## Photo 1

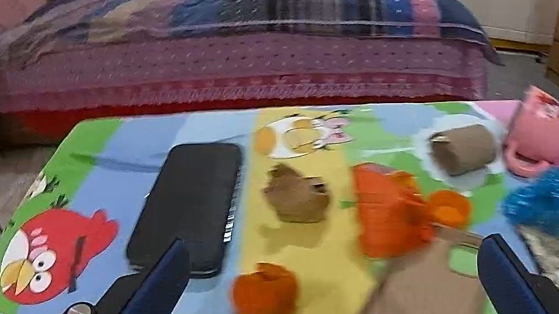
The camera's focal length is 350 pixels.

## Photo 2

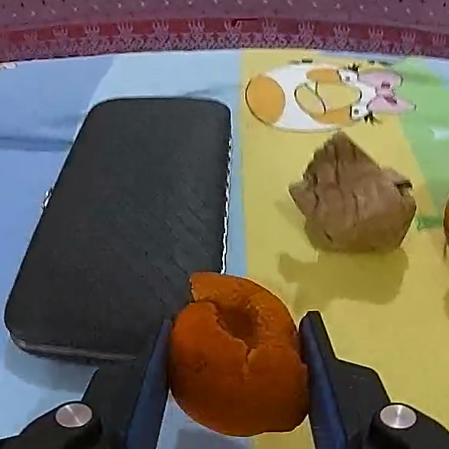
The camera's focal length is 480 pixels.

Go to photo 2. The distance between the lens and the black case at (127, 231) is one hundred eighty-nine millimetres.
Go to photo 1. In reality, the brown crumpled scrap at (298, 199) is fifty-two millimetres wide.
